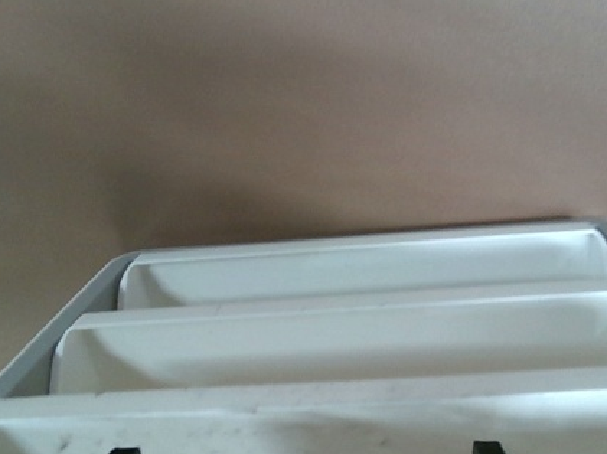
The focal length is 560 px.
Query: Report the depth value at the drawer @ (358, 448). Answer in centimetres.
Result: 17cm.
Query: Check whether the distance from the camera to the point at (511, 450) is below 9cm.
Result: No.
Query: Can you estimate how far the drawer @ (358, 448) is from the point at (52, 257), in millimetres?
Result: 244mm.
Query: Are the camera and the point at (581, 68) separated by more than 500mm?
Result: No.
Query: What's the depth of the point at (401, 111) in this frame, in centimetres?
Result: 28cm.
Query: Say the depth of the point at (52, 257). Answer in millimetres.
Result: 343mm.
